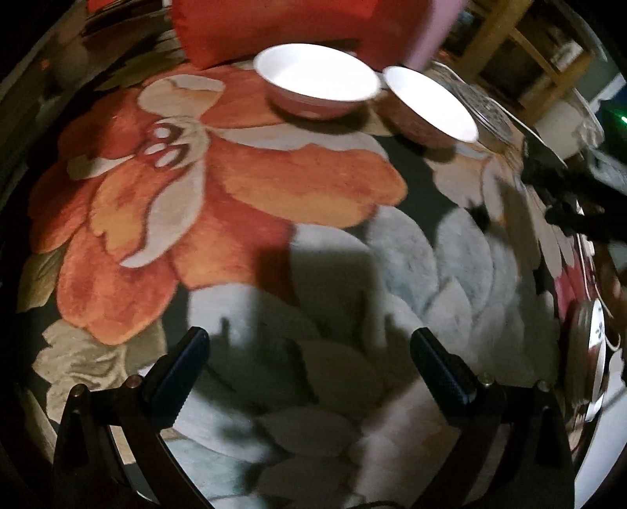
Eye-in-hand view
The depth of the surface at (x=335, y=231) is 6.7 in.
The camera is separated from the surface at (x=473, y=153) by 9.7 in.
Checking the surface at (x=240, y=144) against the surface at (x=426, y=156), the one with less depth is the surface at (x=240, y=144).
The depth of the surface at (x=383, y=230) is 7.1 in.
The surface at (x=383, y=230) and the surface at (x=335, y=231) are 1.5 in apart.
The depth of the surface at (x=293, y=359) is 5.6 in.
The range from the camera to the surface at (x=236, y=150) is 6.8 in.
